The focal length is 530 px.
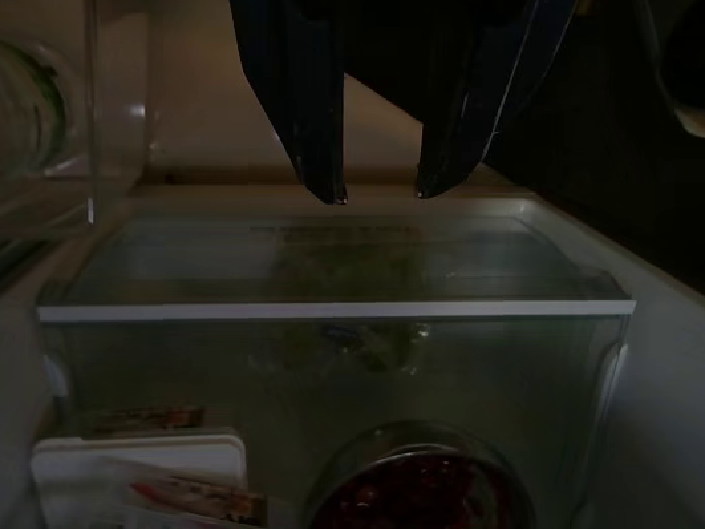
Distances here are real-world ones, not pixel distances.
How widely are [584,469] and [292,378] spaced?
0.917ft

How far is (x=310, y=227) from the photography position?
580 mm

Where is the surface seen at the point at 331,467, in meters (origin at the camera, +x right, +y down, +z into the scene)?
(-0.016, 0.151, 0.391)

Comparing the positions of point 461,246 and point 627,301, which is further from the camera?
point 461,246

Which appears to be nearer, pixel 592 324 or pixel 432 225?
pixel 592 324

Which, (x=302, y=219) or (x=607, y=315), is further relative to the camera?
(x=302, y=219)

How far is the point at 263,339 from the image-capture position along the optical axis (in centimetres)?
44.1

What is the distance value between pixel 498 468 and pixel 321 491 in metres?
0.13

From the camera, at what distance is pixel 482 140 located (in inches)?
3.34

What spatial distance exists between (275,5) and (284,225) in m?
0.52

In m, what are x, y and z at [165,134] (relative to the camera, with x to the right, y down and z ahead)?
(-0.237, -0.163, 0.653)

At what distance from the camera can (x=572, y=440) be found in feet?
1.61

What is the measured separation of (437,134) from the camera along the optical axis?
8.8 centimetres

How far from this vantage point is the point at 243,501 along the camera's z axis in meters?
0.37

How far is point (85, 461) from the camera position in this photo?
356mm

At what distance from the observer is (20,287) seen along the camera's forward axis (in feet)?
1.15

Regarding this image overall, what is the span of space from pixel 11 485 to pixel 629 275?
49.1cm

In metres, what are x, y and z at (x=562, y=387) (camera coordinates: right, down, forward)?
(0.194, 0.114, 0.491)

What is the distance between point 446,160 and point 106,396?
15.91 inches

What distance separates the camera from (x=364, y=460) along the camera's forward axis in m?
0.38

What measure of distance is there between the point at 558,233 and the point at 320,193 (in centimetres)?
52.0
